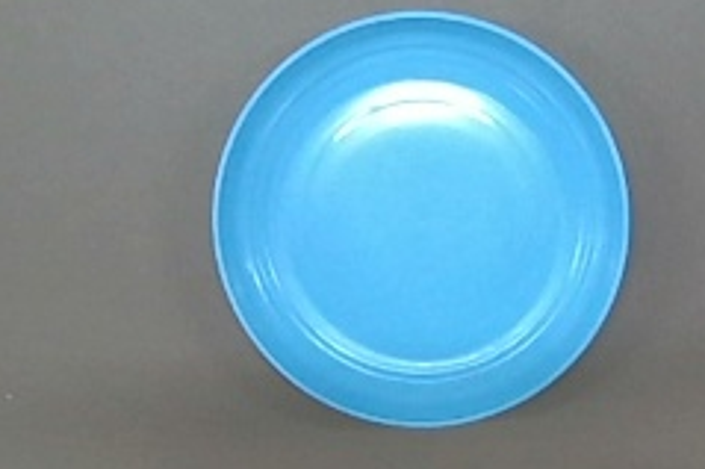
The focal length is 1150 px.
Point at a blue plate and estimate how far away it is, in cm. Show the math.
Pixel: (423, 222)
Opposite edges: (213, 219), (629, 219)
Apparent span = 629 - 213 = 416 px
Physical span ≈ 19.7 cm
Depth = focal length * physical span / apparent span = 1150 * 19.7 / 416 = 54.5 cm
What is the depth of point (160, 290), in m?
0.571
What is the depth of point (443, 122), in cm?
55.3
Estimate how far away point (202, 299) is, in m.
0.572
